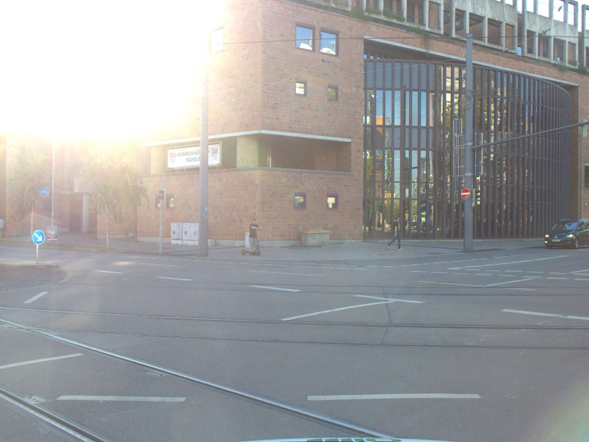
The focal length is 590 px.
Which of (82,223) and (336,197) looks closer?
(336,197)

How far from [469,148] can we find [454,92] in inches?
343

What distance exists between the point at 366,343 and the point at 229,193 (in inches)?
1177

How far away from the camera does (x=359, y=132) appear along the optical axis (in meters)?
38.8

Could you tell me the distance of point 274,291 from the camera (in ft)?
41.2

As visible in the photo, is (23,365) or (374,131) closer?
(23,365)

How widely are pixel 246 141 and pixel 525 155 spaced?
830 inches

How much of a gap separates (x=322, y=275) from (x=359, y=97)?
24.3m

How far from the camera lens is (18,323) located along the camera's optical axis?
8.91 metres

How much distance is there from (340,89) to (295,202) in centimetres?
769

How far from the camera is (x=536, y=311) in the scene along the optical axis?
982 centimetres

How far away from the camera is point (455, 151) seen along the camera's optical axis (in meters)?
34.3

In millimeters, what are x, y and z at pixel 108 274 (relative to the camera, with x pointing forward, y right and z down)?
(17057, -5248, 1440)

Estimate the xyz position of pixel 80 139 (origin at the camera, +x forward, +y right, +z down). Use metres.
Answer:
(53.84, -19.08, -6.95)

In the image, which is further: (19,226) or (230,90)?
(19,226)

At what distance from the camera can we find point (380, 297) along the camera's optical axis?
1152 centimetres

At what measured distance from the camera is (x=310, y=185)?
121 ft

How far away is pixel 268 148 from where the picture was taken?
42.3 m

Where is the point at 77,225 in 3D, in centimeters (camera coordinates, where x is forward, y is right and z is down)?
(5716, -2042, 36)

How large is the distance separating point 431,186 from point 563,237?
1187 centimetres

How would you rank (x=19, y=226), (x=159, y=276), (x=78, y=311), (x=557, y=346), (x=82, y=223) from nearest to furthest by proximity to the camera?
(x=557, y=346) → (x=78, y=311) → (x=159, y=276) → (x=19, y=226) → (x=82, y=223)

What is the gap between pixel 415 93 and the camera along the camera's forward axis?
1686 inches

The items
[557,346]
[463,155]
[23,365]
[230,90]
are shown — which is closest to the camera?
[23,365]
